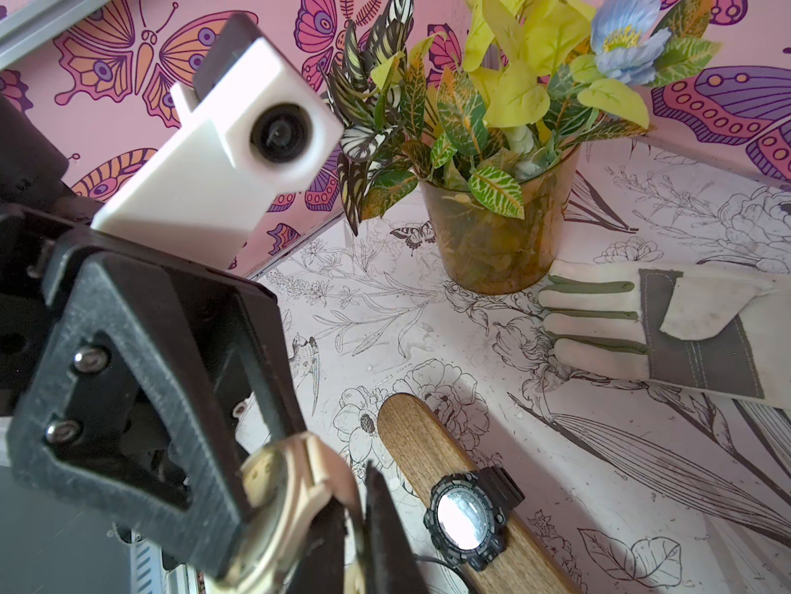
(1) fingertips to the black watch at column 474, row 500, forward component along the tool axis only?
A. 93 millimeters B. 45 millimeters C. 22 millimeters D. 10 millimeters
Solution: A
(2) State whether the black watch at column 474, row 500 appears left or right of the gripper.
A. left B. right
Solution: B
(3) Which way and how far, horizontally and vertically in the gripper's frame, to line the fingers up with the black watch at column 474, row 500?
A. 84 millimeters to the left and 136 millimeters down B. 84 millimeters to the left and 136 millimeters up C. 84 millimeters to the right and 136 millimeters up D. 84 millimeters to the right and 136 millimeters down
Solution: D
